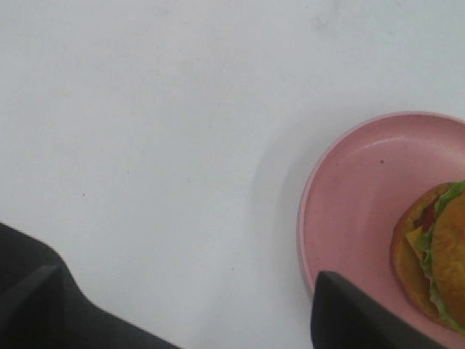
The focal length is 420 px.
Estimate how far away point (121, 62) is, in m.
0.365
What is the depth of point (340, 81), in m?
0.372
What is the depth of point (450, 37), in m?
0.392
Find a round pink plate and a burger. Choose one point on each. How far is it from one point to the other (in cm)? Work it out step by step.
Round pink plate: at (346, 195), depth ≈ 33.4 cm
Burger: at (439, 259), depth ≈ 26.1 cm
Offset across the image ≈ 4.8 cm
Depth offset = 33.4 − 26.1 = 7.3 cm
Distance = √(offset across the image² + depth offset²) = √(4.8² + 7.3²) = 8.7 cm
